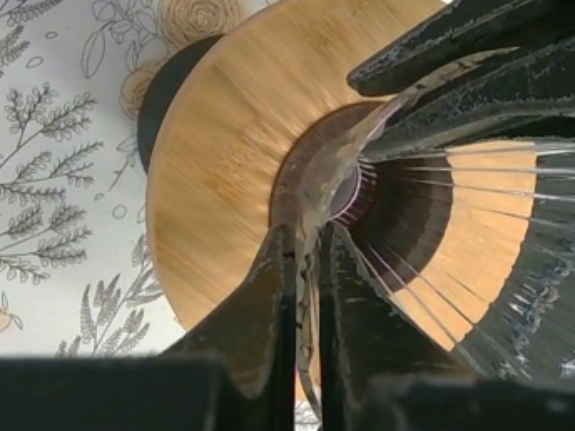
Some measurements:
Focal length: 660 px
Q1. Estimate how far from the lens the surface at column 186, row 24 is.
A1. around 11 in

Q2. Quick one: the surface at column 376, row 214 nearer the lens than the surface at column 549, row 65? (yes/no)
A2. no

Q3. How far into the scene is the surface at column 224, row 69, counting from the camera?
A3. around 6 in

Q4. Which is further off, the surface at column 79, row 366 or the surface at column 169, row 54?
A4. the surface at column 169, row 54

